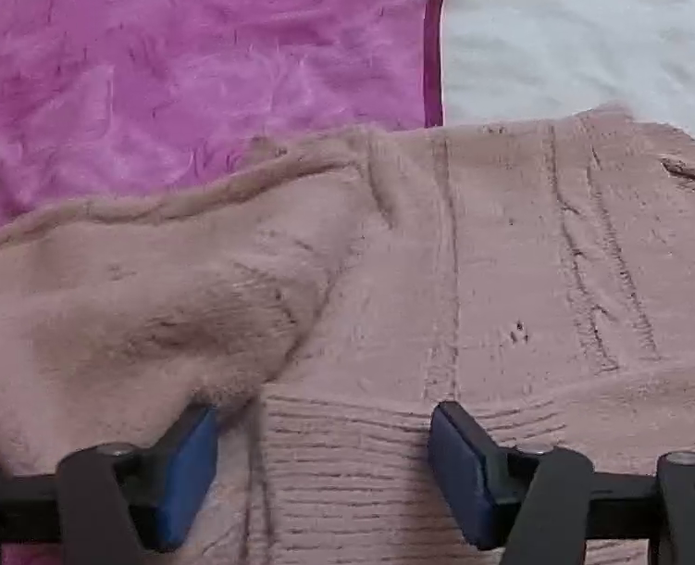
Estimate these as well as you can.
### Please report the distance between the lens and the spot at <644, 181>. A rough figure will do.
264 mm

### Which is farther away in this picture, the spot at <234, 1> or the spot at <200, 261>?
The spot at <234, 1>

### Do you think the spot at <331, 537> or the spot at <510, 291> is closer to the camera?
The spot at <331, 537>

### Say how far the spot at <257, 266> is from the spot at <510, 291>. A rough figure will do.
85 mm

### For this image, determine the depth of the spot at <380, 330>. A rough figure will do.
199 mm

